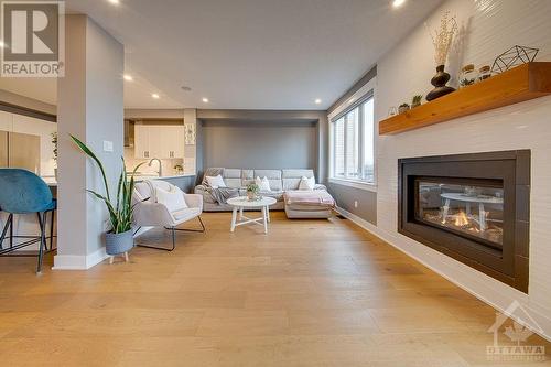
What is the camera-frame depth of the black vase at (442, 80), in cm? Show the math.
Edge pixels: (426, 100), (454, 88)
Actual span across the line of sight ≈ 26.7 cm
Span in pixels = √((454 - 426)² + (100 - 88)²) = 30 px
Focal length ≈ 230 px
Distance = focal length · actual span / span in pixels = 230 · 26.7 / 30 = 204.7 cm
